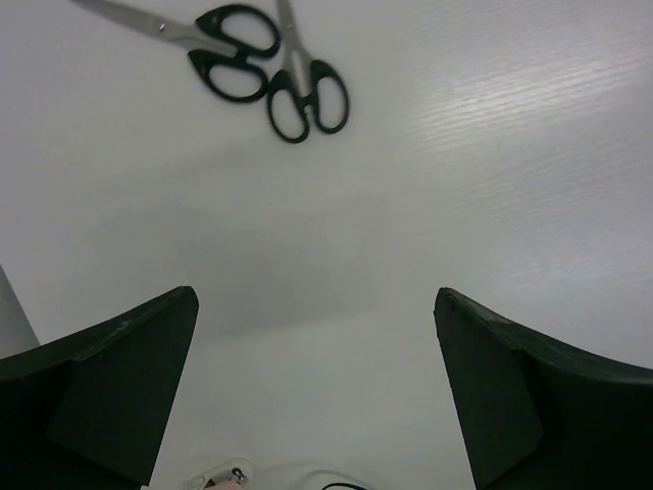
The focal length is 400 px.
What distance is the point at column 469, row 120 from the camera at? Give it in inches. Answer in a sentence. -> The depth at the point at column 469, row 120 is 11.1 in.
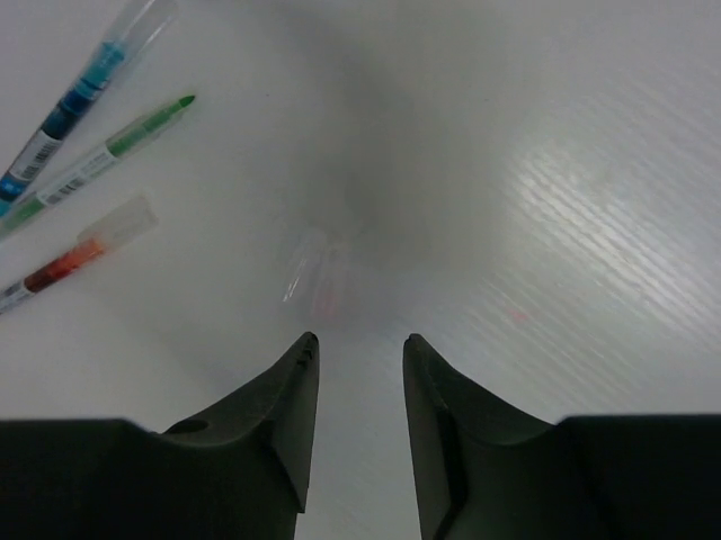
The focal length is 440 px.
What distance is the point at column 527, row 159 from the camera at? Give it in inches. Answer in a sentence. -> The depth at the point at column 527, row 159 is 6.3 in.
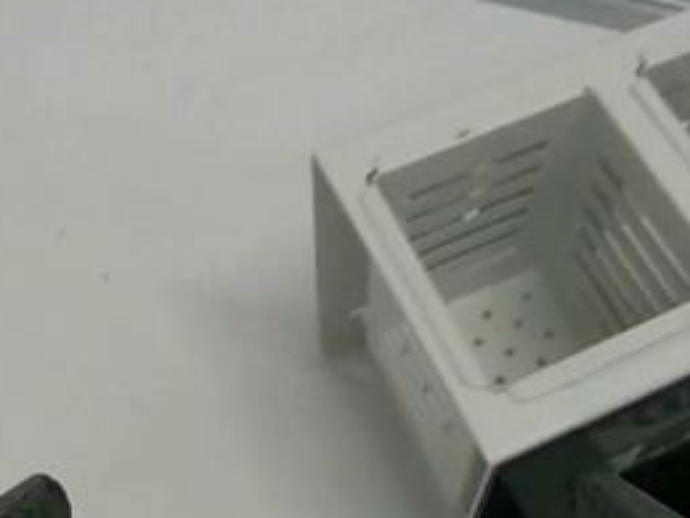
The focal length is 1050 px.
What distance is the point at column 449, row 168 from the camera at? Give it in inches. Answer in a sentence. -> The depth at the point at column 449, row 168 is 12.6 in.
